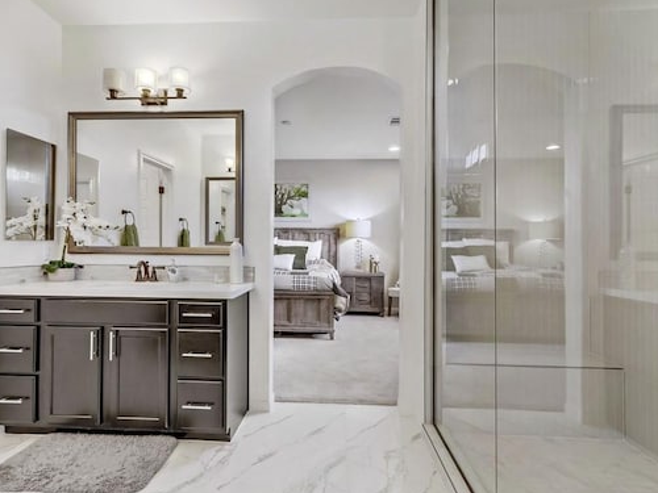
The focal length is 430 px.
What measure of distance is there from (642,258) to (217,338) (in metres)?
2.05

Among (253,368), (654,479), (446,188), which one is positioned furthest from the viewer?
(253,368)

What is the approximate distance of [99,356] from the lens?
7.91 feet

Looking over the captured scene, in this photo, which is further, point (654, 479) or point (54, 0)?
point (54, 0)

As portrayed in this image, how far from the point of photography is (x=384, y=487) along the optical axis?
80.3 inches

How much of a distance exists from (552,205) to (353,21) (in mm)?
2314

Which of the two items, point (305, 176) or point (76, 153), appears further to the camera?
point (305, 176)

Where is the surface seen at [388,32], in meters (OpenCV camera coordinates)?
(0.41, -1.48, 3.03)

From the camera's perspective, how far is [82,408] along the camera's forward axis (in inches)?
94.8

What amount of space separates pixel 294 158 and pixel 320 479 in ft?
19.4

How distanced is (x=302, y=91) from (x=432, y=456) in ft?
11.7

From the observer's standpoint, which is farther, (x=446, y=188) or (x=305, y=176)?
(x=305, y=176)

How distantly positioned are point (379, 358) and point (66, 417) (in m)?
2.82

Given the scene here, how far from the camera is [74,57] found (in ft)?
10.1

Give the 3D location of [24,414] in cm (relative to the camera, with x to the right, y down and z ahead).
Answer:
(-175, 97, 241)

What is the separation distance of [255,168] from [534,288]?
6.97 feet

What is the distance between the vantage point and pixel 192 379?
7.87ft

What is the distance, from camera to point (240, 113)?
9.94 ft

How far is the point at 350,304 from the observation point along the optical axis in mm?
6996

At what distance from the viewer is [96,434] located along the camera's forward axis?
2444mm

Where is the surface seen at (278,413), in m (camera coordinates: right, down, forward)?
(-0.35, 1.14, 2.93)

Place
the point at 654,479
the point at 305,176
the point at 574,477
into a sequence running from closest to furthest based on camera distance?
the point at 654,479
the point at 574,477
the point at 305,176

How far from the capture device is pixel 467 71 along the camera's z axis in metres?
2.06
